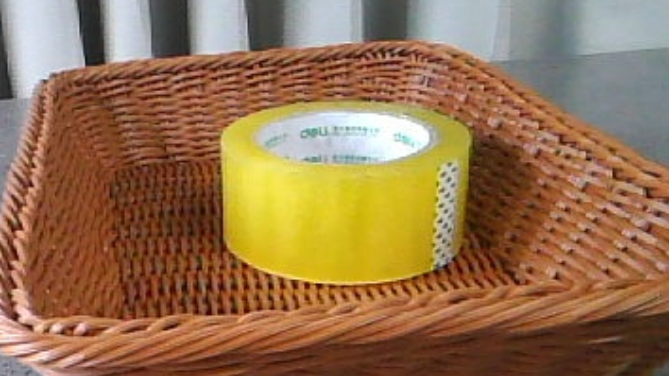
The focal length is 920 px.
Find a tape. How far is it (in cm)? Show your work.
Pixel: (341, 189)
Edge pixels: (223, 191), (465, 191)
Apparent size = 465 - 223 = 242 px
Real size: about 10.7 cm
Distance from the camera = focal length * real size / apparent size = 920 * 10.7 / 242 = 40.7 cm
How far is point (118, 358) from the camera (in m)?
0.25
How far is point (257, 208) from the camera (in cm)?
40.6
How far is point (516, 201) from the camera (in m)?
0.42
